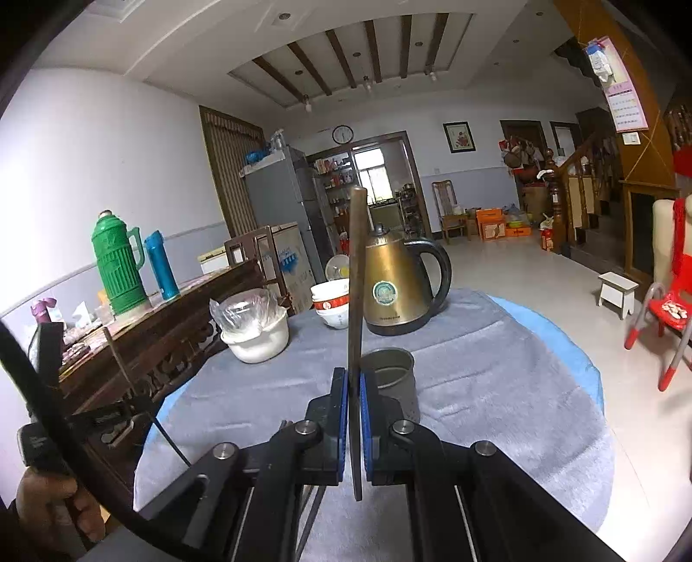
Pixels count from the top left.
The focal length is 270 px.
**Estimate the distance from the camera to the surface at (468, 255). I need it in feet. Return JSON.**
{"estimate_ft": 10.3}

**Guess how far the surface at (387, 84) is from the lens. I need it in feet. Return JSON.**
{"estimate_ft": 10.1}

**Work out which of the surface at (511, 401) and the surface at (213, 148) is closer to the camera. Return JSON.**
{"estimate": "surface at (511, 401)"}

